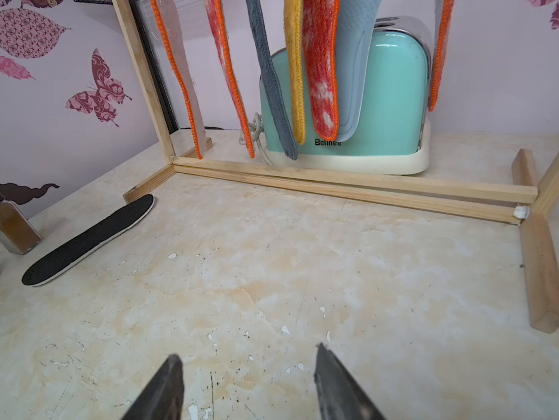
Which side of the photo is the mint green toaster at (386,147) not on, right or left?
Left.
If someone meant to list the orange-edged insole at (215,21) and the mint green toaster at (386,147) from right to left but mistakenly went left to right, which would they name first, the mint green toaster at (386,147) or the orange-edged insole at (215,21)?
The orange-edged insole.
